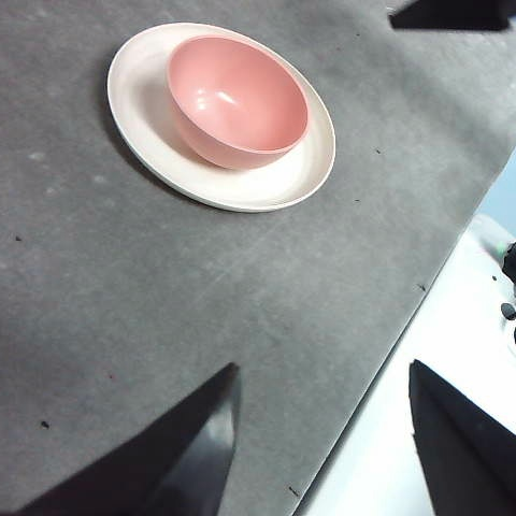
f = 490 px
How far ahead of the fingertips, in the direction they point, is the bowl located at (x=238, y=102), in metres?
That'd be 0.372 m.
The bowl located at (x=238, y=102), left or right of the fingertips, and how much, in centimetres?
Should be 8.3 cm left.
